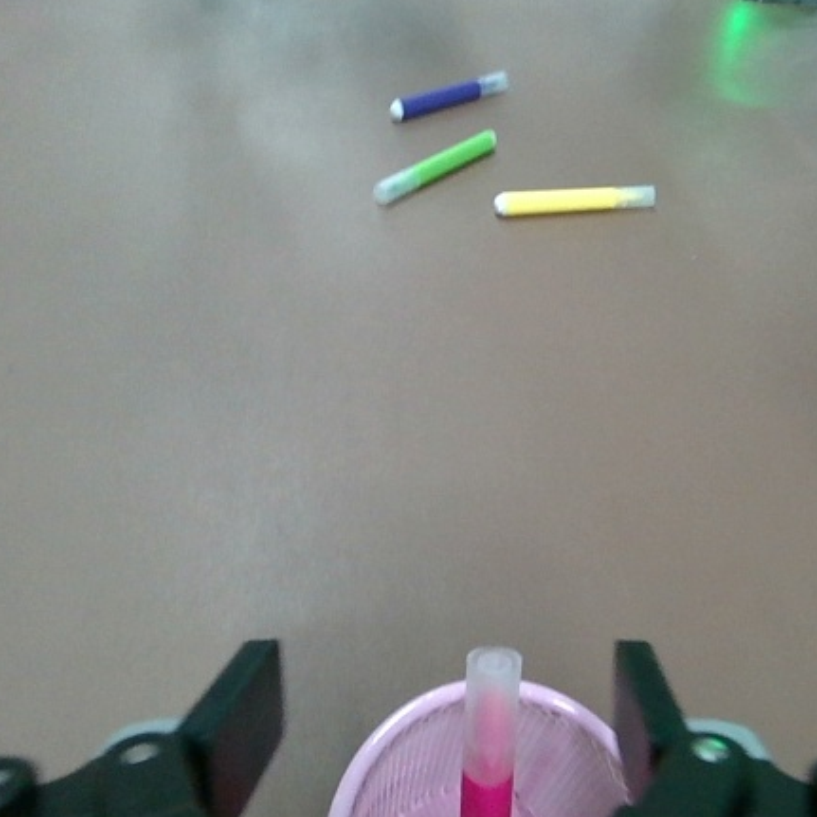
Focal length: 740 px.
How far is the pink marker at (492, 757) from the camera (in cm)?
21.8
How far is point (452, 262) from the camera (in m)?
0.511
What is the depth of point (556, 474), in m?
0.393
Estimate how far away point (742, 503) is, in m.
0.394
